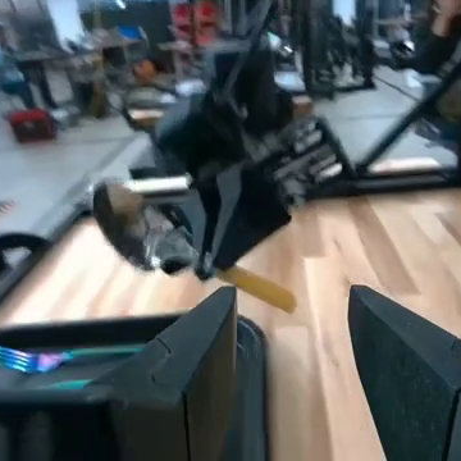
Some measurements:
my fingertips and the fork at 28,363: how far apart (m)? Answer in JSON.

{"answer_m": 0.434}

